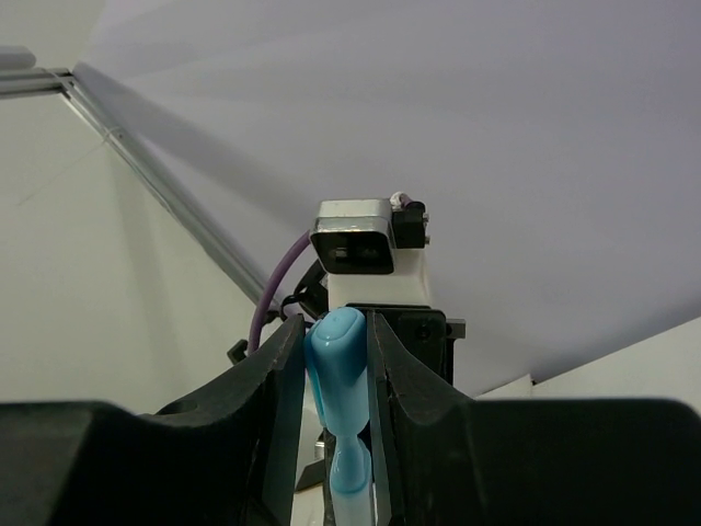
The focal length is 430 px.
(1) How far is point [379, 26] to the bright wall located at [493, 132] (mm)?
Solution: 204 mm
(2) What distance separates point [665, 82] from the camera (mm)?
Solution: 493 mm
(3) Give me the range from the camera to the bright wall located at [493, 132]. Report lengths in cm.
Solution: 57.9 cm
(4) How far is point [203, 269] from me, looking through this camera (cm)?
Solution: 83.9 cm
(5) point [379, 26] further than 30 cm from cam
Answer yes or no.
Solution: Yes
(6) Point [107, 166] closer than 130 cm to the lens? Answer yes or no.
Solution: Yes
